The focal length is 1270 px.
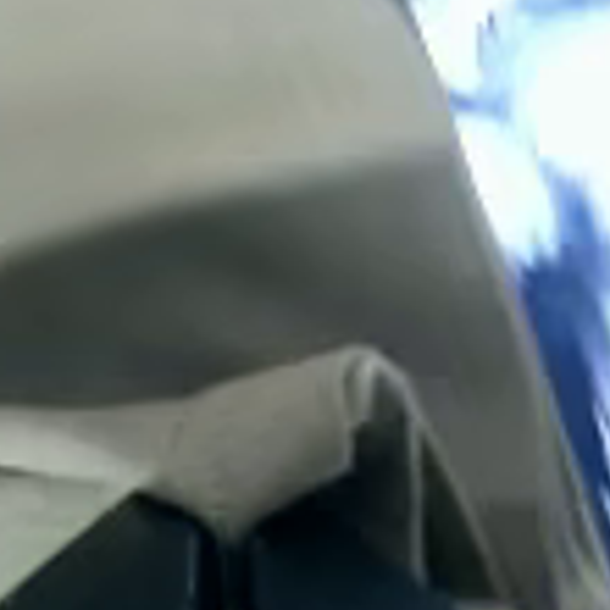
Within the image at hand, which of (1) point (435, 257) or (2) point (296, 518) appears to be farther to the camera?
(1) point (435, 257)

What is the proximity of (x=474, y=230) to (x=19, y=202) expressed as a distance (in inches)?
3.01

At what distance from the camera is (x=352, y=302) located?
0.672ft

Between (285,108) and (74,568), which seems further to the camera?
(285,108)

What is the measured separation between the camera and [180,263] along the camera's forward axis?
20.7 centimetres

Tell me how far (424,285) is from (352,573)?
2.68 inches

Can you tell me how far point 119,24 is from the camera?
0.203m

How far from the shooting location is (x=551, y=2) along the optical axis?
0.185 m

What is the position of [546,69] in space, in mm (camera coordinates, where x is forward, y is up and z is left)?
(190, 34, -35)

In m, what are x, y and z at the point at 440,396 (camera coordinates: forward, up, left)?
(0.207, -0.015, -0.022)

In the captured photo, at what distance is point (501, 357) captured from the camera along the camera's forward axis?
208 mm

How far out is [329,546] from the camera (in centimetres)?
15.6

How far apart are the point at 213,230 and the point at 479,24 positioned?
5.2 cm

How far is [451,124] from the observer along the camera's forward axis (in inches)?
7.79

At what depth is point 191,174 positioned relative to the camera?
203 millimetres

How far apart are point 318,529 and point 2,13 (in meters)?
0.105

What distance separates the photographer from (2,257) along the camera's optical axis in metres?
0.217

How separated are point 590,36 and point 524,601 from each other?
94 mm

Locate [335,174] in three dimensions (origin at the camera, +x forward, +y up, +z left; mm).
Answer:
(199, 20, -5)

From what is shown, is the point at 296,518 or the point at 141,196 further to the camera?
the point at 141,196

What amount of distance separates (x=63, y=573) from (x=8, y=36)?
0.106 meters
